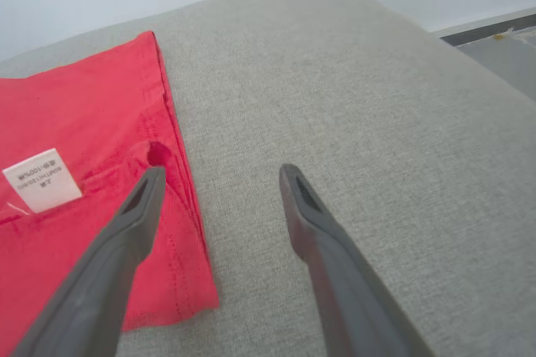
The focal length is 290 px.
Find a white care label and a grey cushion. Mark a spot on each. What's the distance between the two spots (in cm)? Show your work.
White care label: pixel (39, 177), depth ≈ 13.6 cm
Grey cushion: pixel (459, 181), depth ≈ 13.5 cm
Difference across the image ≈ 19.9 cm
Depth difference = 13.6 - 13.5 = 0.1 cm
Total distance = √(difference across the image² + depth difference²) = √(19.9² + 0.1²) = 19.9 cm
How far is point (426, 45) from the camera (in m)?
0.22
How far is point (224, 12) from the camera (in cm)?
29.7
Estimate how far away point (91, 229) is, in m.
0.14
